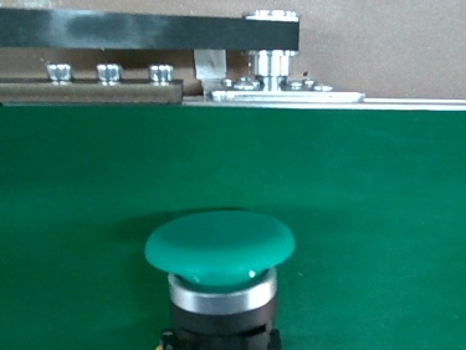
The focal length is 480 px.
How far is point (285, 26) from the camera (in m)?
0.17
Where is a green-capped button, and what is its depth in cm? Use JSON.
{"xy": [218, 248], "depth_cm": 12.5}
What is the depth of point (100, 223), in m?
0.15
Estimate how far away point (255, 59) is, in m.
0.17
